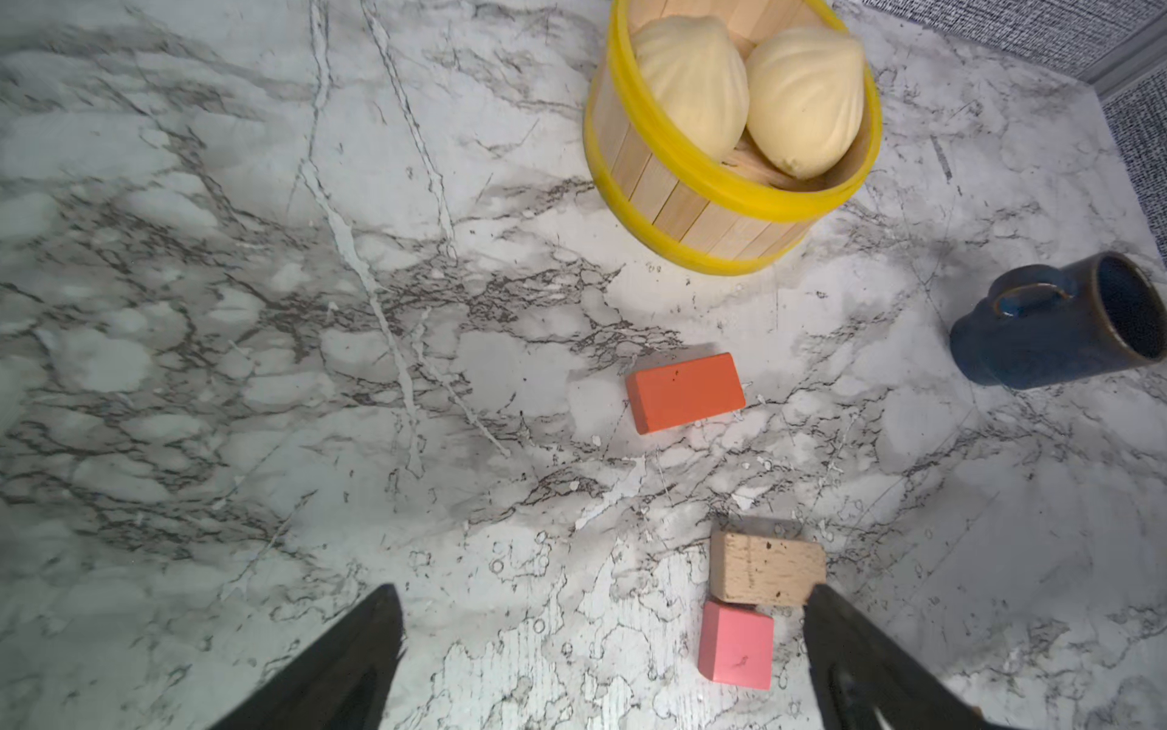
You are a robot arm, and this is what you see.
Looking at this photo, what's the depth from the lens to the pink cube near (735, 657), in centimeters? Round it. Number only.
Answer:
19
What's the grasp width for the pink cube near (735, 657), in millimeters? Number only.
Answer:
34
